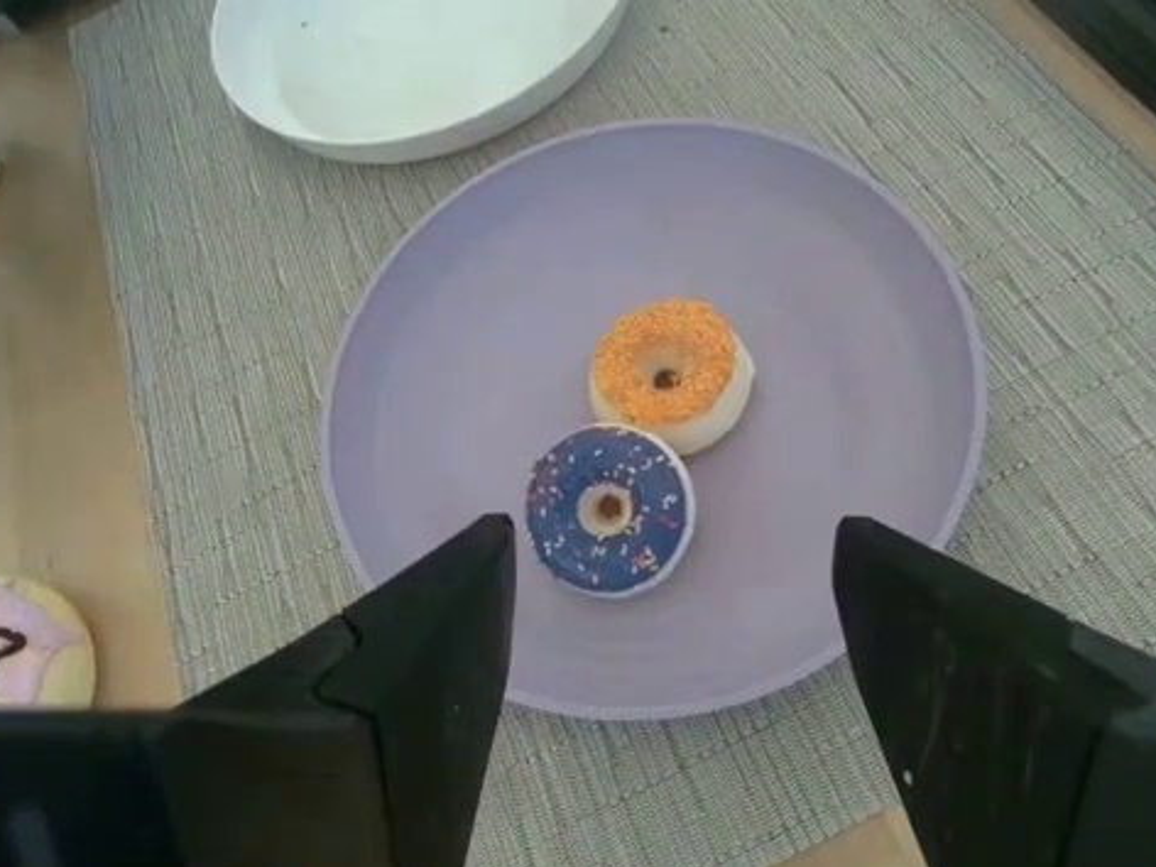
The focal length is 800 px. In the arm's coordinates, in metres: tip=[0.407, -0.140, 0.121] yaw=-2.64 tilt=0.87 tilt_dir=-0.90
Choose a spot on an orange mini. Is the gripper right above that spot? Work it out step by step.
Orange mini: at (667, 375)
Going straight down, the gripper lands at: (715, 707)
Offset right in the picture ≈ -0.008 m
Offset up in the picture ≈ 0.097 m
Picture right, in the arm's axes = (cos(yaw), sin(yaw)) = (cos(-2.64), sin(-2.64)) = (-0.877, -0.481)
Picture up, in the arm's axes = (-sin(yaw), cos(yaw)) = (0.481, -0.877)
Move = offset right × picture right + offset up × picture up = -0.008 × (-0.877, -0.481) + 0.097 × (0.481, -0.877) = (0.054, -0.081) m
Target = tip + move = (0.407, -0.140) + (0.054, -0.081) = (0.461, -0.221) m
Length of the move = √(0.054² + (-0.081)²) = 0.097 m
Lined up (within 0.02 m)? 0.097 ≥ 0.02, so no
